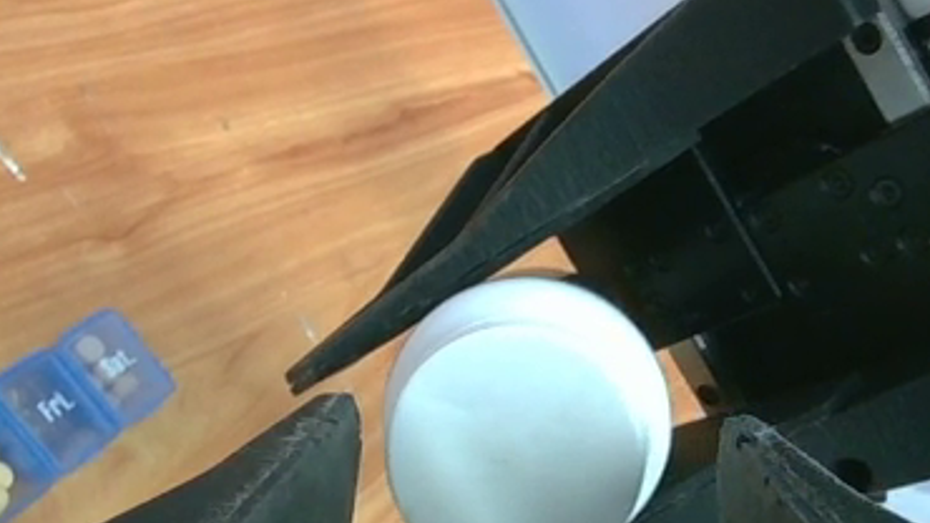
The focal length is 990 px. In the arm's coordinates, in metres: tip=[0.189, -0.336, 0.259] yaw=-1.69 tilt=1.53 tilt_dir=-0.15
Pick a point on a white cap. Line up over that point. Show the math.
White cap: at (529, 401)
Where the gripper would land: (535, 432)
Gap right in the image ≈ -0.005 m
Gap up in the image ≈ 0.001 m
Image right, in the arm's axes = (cos(yaw), sin(yaw)) = (cos(-1.69), sin(-1.69)) = (-0.119, -0.993)
Image up, in the arm's axes = (-sin(yaw), cos(yaw)) = (0.993, -0.119)
Move = gap right × image right + gap up × image up = -0.005 × (-0.119, -0.993) + 0.001 × (0.993, -0.119) = (0.002, 0.005) m
New position = tip + move = (0.189, -0.336) + (0.002, 0.005) = (0.191, -0.331) m
Distance to move = √(0.002² + 0.005²) = 0.005 m
Lined up already (within 0.02 m)? 0.005 < 0.02, so yes
